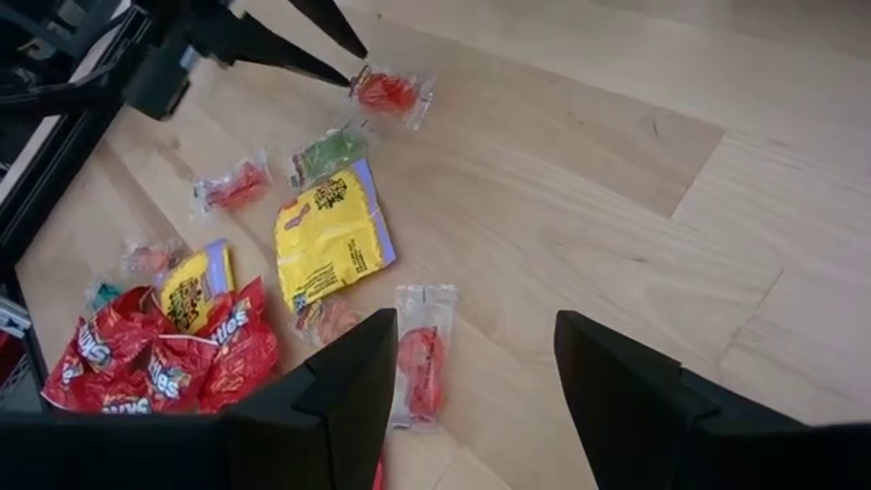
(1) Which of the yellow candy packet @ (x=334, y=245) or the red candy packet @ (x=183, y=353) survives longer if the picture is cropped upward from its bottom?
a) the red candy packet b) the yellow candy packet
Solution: b
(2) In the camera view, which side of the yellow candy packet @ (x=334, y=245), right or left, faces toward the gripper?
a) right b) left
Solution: a
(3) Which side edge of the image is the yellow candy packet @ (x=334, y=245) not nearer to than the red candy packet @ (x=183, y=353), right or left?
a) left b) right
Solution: a
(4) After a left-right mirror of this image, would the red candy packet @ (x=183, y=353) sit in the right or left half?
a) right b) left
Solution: a
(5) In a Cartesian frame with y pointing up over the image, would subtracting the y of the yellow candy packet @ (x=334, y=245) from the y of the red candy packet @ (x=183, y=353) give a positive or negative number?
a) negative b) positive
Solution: a
